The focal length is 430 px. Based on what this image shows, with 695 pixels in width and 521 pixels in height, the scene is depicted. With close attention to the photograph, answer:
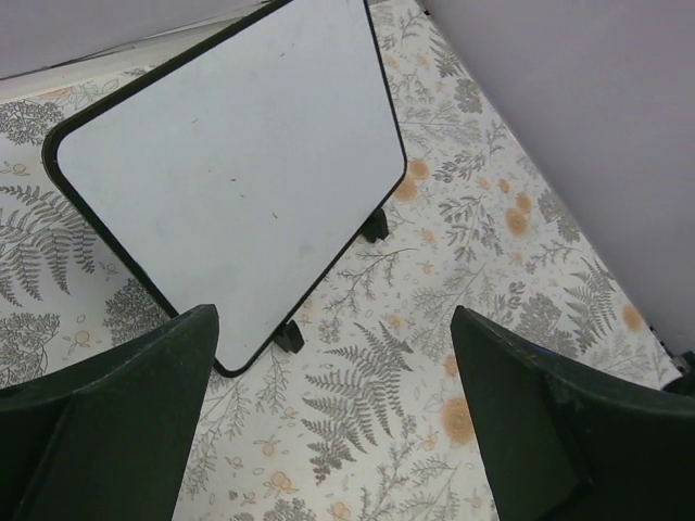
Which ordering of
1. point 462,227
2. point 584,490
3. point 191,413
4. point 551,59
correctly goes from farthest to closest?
point 551,59 → point 462,227 → point 191,413 → point 584,490

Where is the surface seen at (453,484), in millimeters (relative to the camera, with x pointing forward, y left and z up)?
(408, -111, -213)

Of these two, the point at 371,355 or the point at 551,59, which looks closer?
the point at 371,355

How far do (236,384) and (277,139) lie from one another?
200mm

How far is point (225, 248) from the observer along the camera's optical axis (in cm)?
30.1

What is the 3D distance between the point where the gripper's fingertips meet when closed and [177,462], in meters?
0.066

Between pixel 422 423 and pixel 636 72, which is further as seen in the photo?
pixel 636 72

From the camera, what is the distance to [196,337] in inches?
5.09

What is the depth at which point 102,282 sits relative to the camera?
331mm

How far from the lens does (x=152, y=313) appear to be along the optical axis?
34.1cm

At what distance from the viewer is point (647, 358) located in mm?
606

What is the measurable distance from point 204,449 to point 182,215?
182 millimetres

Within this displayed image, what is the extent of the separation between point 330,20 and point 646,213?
53.0cm

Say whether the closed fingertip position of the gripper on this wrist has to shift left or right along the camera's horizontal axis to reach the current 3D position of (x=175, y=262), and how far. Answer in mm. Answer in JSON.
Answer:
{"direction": "left", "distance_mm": 103}

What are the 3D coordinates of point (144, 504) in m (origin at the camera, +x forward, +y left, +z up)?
(0.095, 0.044, -0.054)

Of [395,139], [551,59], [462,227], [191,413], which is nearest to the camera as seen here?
[191,413]

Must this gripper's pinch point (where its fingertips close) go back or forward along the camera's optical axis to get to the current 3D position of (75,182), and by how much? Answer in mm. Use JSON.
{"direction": "forward", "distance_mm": 70}

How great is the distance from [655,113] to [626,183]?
0.331 ft

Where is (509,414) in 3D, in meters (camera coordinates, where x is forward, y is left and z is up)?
(0.102, -0.041, -0.036)

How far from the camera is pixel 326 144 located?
365 millimetres

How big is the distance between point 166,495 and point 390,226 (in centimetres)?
39.3

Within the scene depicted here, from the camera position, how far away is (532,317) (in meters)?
0.528

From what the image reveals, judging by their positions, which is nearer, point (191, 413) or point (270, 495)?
point (191, 413)

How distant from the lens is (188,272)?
0.921 ft

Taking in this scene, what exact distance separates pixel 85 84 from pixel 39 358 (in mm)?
241

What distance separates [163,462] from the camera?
0.105m

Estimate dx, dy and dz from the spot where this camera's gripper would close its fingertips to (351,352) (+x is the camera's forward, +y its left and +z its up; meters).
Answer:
(0.256, -0.013, -0.065)
